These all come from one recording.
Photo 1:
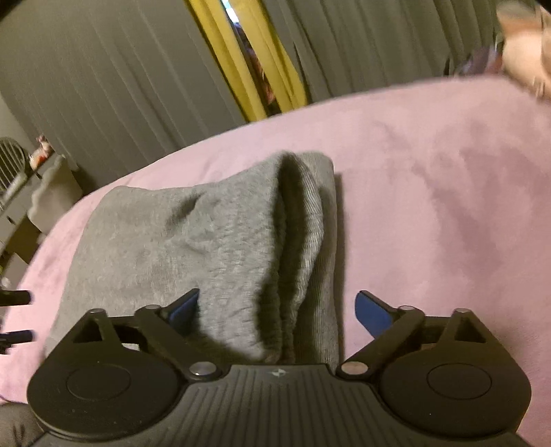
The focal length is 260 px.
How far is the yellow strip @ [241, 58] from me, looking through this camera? About 866 mm from the camera.
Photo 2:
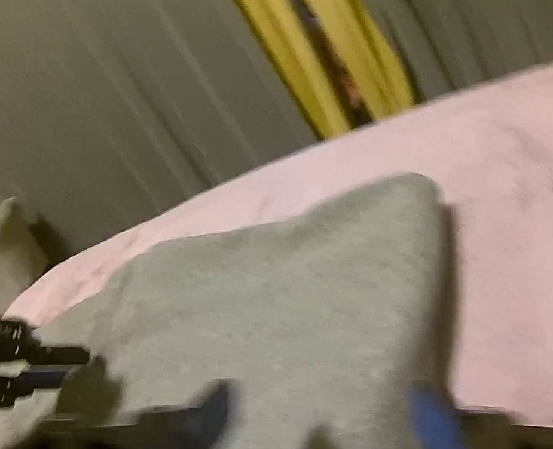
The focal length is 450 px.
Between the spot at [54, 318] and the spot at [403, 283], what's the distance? ~521 mm
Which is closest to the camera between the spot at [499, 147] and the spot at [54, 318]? The spot at [499, 147] is closest.
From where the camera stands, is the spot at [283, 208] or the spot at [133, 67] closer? The spot at [283, 208] is in front.
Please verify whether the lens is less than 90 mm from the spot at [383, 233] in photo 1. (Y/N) N
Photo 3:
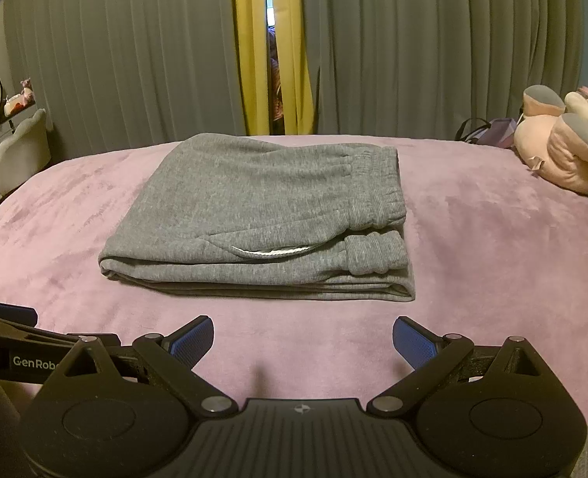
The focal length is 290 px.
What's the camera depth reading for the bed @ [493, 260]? About 270 mm.
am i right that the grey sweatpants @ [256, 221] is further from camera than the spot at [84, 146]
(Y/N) N
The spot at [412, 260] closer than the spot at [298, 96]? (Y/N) Y
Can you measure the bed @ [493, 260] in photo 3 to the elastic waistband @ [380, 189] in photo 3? Around 160 mm, point to point.
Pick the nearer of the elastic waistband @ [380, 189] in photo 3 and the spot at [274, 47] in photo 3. The nearer one is the elastic waistband @ [380, 189] in photo 3.
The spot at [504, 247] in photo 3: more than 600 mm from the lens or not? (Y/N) N
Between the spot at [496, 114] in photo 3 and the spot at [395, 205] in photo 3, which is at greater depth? The spot at [496, 114] in photo 3, it's more distant.
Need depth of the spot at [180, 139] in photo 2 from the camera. Around 1416 mm.
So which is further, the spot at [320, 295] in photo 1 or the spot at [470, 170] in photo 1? I'd go with the spot at [470, 170] in photo 1.
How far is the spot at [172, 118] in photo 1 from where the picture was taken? About 1115 mm from the camera.
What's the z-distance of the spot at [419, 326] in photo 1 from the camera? Close to 76 mm.
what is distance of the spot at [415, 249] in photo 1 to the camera The depth is 181 mm.
